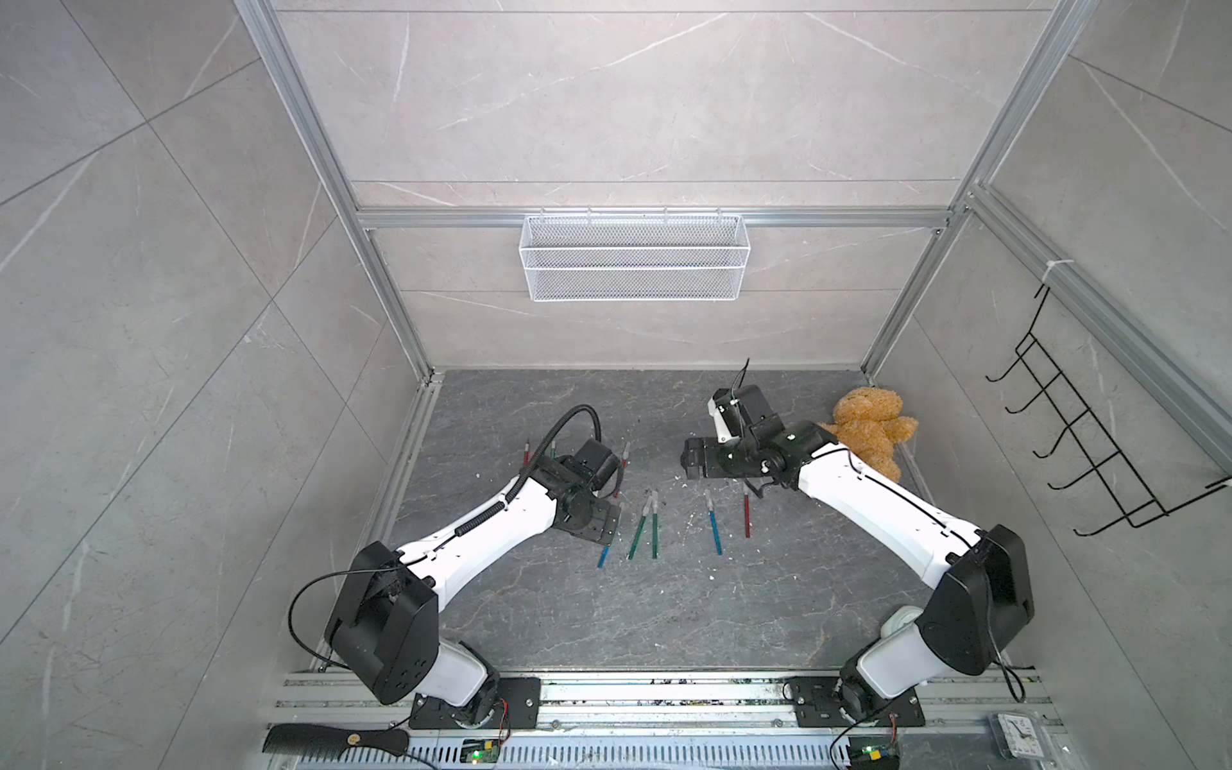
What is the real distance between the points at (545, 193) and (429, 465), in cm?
63.3
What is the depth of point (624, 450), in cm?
106.7
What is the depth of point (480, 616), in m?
0.85
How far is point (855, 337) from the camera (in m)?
1.21
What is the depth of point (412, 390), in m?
1.26
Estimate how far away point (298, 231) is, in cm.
81.0
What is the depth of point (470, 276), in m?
1.06
